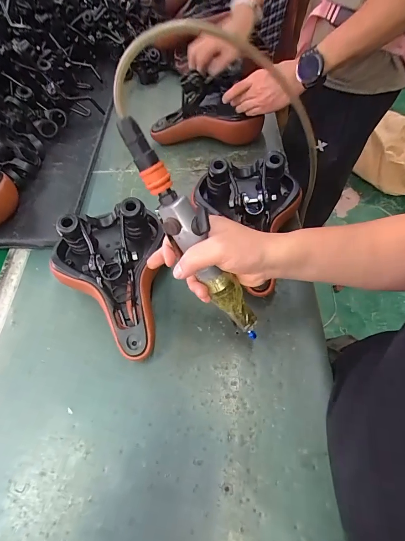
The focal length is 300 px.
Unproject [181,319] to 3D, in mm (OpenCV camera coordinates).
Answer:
(-33, 77, 474)

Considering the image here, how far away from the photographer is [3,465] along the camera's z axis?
37.7 centimetres

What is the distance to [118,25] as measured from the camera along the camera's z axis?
819 mm

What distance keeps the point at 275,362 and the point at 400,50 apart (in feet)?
1.895

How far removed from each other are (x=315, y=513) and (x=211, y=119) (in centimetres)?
67.4

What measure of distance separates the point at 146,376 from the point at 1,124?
21.68 inches

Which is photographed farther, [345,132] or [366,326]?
[366,326]

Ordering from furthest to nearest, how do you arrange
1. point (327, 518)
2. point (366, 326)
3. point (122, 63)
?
point (366, 326) > point (327, 518) > point (122, 63)

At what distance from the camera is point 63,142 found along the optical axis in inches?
26.75

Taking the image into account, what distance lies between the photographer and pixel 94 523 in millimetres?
346

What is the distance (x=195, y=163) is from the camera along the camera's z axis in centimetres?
66.1

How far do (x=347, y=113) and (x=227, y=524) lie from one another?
72.1cm

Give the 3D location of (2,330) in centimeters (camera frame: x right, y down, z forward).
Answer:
(-31.3, 9.3, 47.3)

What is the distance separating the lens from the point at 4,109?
0.628 meters

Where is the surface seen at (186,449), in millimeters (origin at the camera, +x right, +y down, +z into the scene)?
(-20, 226, 381)

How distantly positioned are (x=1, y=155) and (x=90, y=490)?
0.588 meters

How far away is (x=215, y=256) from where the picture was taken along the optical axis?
31.0cm

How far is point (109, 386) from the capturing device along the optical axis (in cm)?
42.3

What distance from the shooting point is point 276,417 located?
0.397 metres

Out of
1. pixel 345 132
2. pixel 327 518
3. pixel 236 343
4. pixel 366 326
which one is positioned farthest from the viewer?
pixel 366 326

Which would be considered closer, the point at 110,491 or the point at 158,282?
the point at 110,491

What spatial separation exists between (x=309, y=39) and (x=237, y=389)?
27.32 inches

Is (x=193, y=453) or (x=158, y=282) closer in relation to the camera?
(x=193, y=453)
